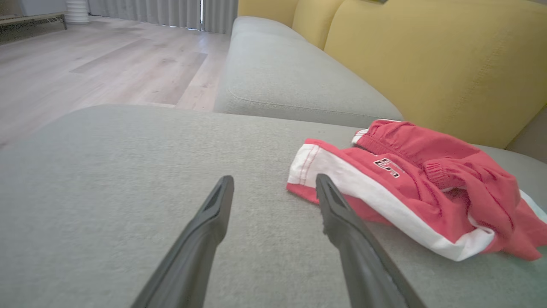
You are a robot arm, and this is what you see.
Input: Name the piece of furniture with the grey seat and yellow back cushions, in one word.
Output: Sofa
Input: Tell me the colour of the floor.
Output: Light greyish beige
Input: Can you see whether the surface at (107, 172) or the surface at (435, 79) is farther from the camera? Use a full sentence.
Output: Comparing how far the surface at (107, 172) and the surface at (435, 79) are from the camera, the farther is the surface at (435, 79).
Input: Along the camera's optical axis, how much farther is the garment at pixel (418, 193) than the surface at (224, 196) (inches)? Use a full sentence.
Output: Subtracting the depth of the surface at (224, 196) from that of the garment at pixel (418, 193) gives 4.1 inches.
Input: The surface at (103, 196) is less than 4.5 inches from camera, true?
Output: No.
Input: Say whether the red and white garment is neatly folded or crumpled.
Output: The garment is crumpled.
